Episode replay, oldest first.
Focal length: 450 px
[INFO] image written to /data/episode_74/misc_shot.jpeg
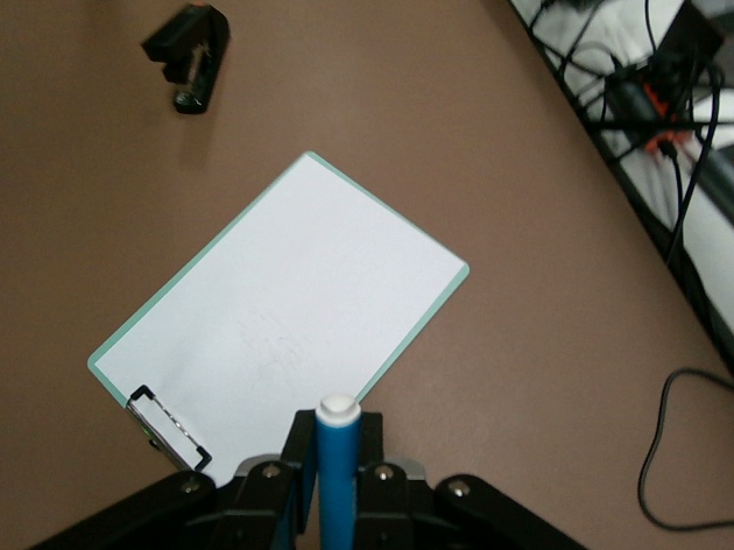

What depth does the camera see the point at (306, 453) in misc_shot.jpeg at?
About 13.3 cm
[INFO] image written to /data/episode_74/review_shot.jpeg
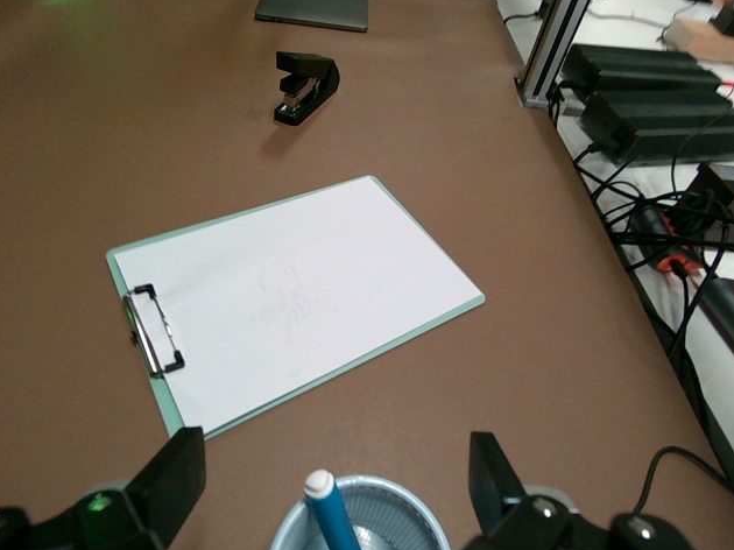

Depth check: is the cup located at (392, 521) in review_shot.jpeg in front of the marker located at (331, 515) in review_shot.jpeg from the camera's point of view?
Nope
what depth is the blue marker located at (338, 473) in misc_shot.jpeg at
About 15.2 cm
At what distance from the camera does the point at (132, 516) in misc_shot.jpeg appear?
About 9.9 cm
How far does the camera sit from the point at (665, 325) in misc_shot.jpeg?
About 40.1 cm
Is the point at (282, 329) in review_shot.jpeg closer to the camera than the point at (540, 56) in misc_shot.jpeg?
Yep
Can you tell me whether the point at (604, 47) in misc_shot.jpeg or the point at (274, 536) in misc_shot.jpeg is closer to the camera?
The point at (274, 536) in misc_shot.jpeg
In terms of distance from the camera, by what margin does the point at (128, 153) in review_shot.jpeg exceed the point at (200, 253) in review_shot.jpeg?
About 9.2 cm
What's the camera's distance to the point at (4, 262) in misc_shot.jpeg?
About 47.4 cm
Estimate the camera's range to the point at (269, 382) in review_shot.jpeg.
About 36.6 cm
